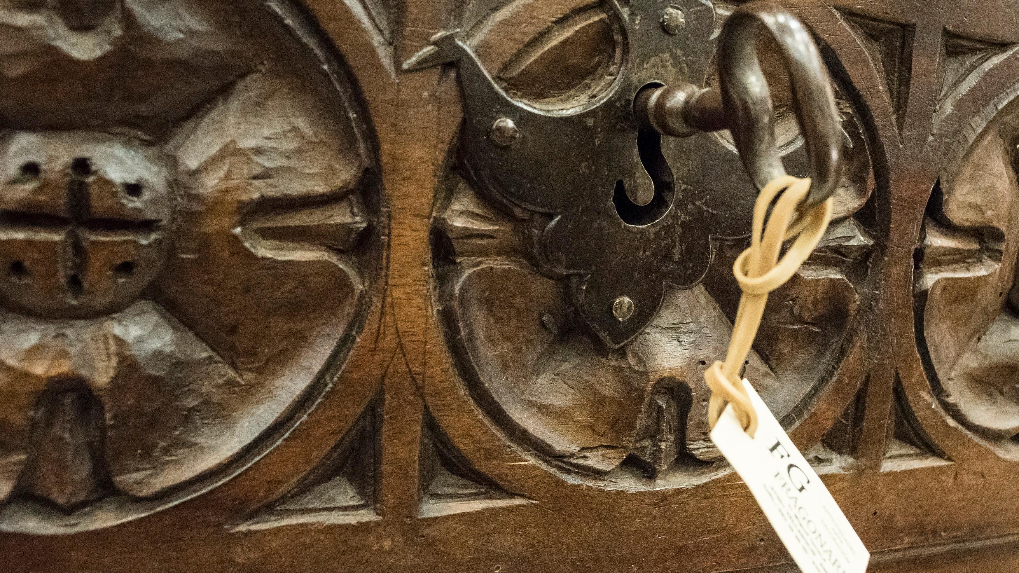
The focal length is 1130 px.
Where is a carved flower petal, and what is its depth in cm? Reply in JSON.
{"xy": [969, 252], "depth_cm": 37.8}
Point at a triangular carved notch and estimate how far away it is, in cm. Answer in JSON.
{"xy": [335, 482], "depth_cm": 31.3}
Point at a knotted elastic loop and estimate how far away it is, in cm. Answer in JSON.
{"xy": [761, 283], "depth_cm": 25.8}
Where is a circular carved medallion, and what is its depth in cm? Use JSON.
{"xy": [615, 239], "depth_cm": 32.0}
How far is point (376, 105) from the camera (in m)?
0.295
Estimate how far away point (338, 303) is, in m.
0.303
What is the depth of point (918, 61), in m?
0.356
